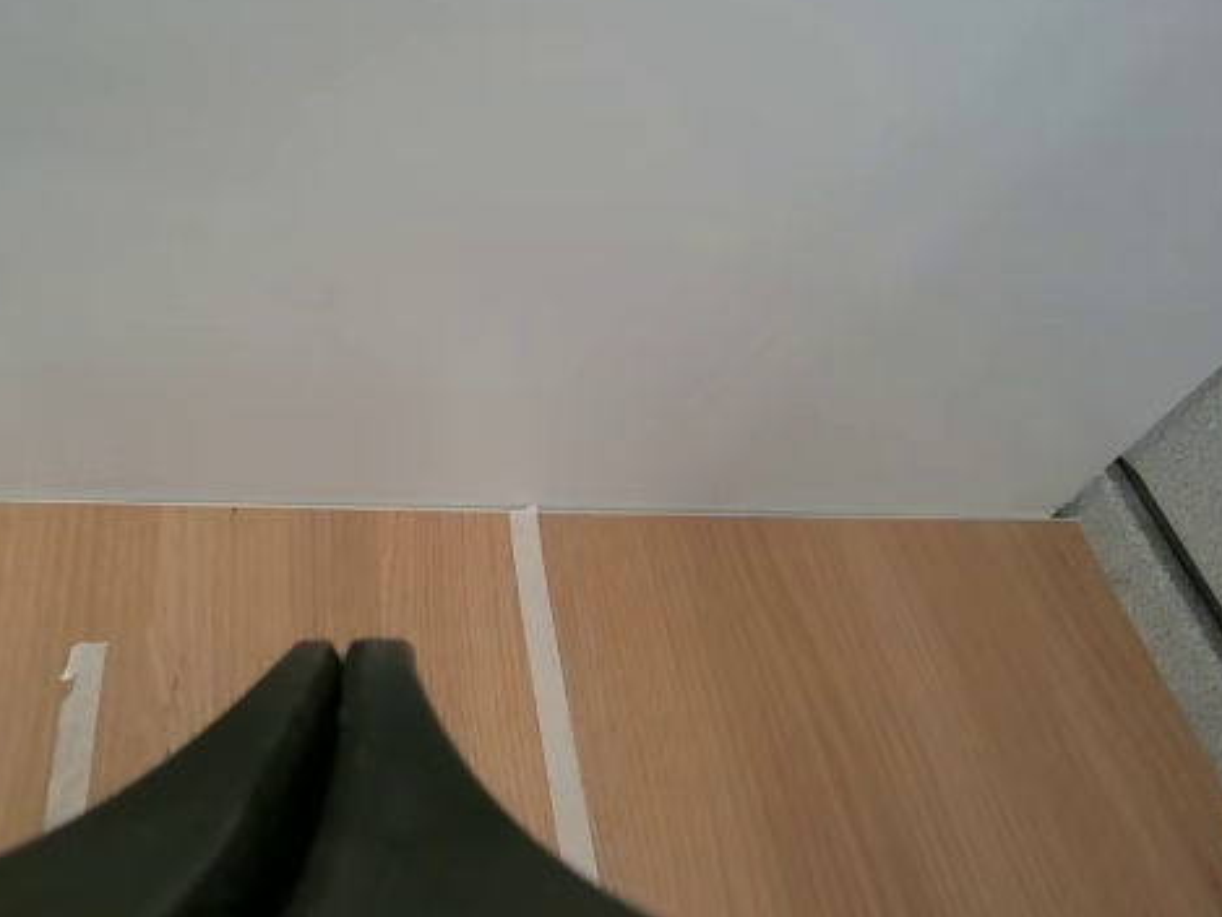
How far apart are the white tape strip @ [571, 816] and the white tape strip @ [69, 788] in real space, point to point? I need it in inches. 6.5
